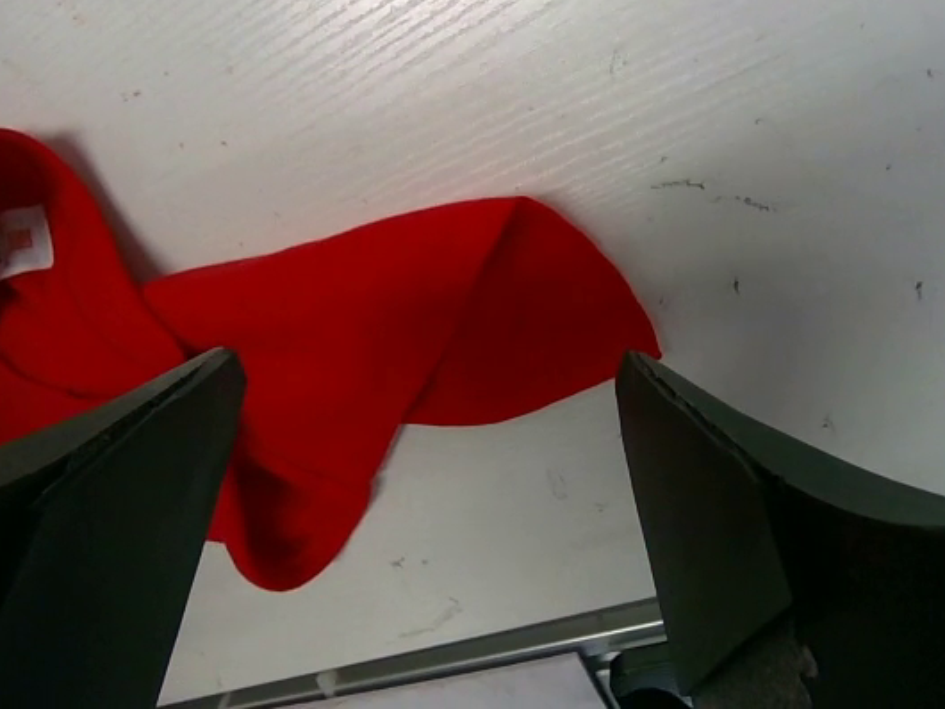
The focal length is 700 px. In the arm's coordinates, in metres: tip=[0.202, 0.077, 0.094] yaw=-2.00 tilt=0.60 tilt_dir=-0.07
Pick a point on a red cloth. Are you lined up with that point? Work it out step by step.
Red cloth: pixel (471, 312)
Spot straight below the gripper: (495, 269)
Error right in the picture ≈ -0.007 m
Error up in the picture ≈ -0.015 m
Picture right, in the arm's axes = (cos(yaw), sin(yaw)) = (cos(-2.00), sin(-2.00)) = (-0.416, -0.909)
Picture up, in the arm's axes = (-sin(yaw), cos(yaw)) = (0.909, -0.416)
Move = error right × picture right + error up × picture up = -0.007 × (-0.416, -0.909) + (-0.015) × (0.909, -0.416) = (-0.011, 0.013) m
Goal = tip + move = (0.202, 0.077) + (-0.011, 0.013) = (0.191, 0.090) m
Length of the move = √((-0.011)² + 0.013²) = 0.017 m
Lined up (within 0.02 m)? 0.017 < 0.02, so yes
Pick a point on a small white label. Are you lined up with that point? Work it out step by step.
Small white label: pixel (16, 246)
Spot straight below the gripper: (495, 269)
Error right in the picture ≈ -0.181 m
Error up in the picture ≈ -0.006 m (measured parallel to the ground, though from here the point appears above the landing spot)
Picture right, in the arm's axes = (cos(yaw), sin(yaw)) = (cos(-2.00), sin(-2.00)) = (-0.416, -0.909)
Picture up, in the arm's axes = (-sin(yaw), cos(yaw)) = (0.909, -0.416)
Move = error right × picture right + error up × picture up = -0.181 × (-0.416, -0.909) + (-0.006) × (0.909, -0.416) = (0.070, 0.167) m
Goal = tip + move = (0.202, 0.077) + (0.070, 0.167) = (0.272, 0.244) m
Length of the move = √(0.070² + 0.167²) = 0.181 m
Lined up (within 0.02 m)? 0.181 ≥ 0.02, so no
